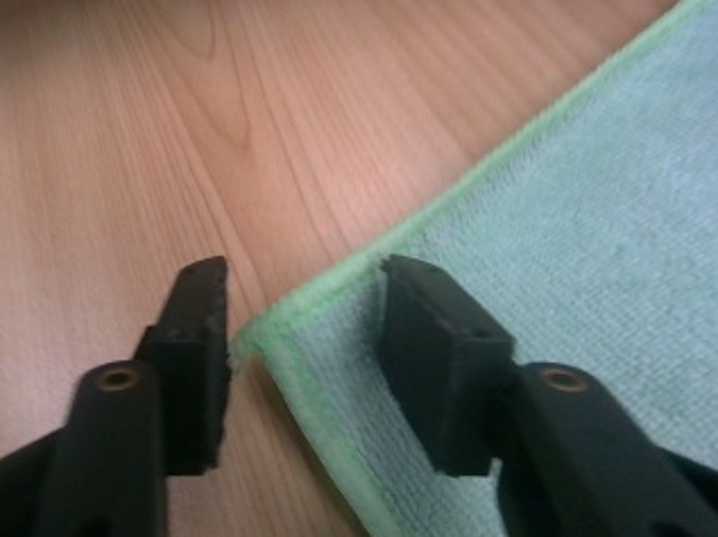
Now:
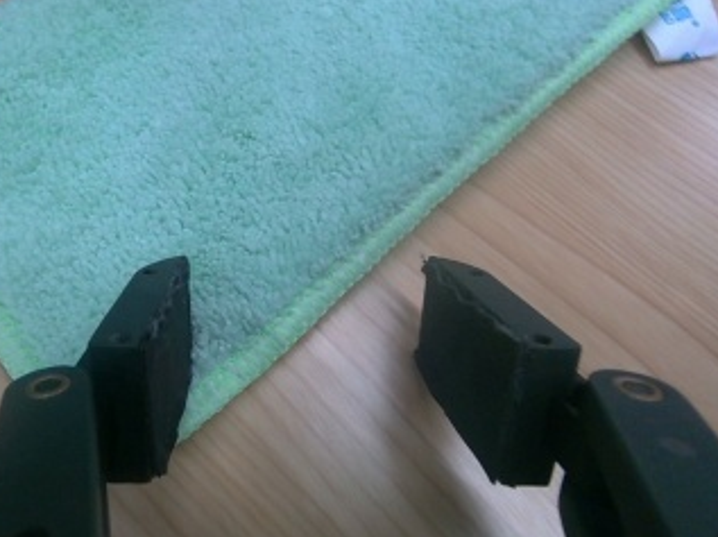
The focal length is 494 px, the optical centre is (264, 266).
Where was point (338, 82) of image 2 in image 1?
out of view
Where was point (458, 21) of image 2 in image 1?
out of view
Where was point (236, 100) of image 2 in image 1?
out of view
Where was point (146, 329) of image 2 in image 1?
on the gripper
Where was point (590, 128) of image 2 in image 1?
out of view
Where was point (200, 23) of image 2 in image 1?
out of view
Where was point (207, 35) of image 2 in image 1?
out of view
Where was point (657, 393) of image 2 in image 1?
on the gripper
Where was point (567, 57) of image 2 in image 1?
out of view
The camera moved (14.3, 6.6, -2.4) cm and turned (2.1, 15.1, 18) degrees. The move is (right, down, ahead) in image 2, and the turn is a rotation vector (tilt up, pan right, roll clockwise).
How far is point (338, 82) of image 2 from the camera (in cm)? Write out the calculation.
Match in image 1: out of view, so can't triangulate
Depth ≈ 12.8 cm
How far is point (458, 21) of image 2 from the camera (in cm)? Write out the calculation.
Match in image 1: out of view, so can't triangulate
Depth ≈ 13.9 cm
